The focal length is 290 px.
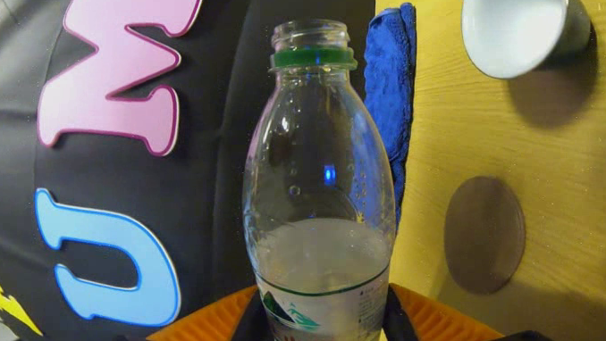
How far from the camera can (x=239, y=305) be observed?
11.8 centimetres

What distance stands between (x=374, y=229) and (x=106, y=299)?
1.908ft

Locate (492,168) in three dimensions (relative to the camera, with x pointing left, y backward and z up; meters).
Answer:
(-0.121, -0.156, 0.000)

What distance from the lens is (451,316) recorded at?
0.094 m

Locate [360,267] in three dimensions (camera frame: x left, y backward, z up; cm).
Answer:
(-2.0, -9.8, -4.0)

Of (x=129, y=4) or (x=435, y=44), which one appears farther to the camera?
(x=129, y=4)

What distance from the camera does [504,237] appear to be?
0.451 ft

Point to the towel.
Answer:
[391,89]

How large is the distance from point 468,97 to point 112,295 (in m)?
0.640

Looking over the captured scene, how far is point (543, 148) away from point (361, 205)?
10.7 cm

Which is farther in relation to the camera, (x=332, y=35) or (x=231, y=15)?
(x=231, y=15)

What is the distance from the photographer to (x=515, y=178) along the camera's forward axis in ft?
0.441

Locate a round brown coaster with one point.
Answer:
[483, 234]

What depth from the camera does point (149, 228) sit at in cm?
41.8

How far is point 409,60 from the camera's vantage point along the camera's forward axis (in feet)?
0.955

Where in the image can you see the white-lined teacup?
(518, 12)

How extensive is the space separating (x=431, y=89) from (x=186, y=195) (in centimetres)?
37.8

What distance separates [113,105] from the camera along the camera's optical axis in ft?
1.234

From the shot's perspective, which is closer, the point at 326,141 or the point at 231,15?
the point at 326,141

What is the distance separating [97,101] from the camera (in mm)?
368
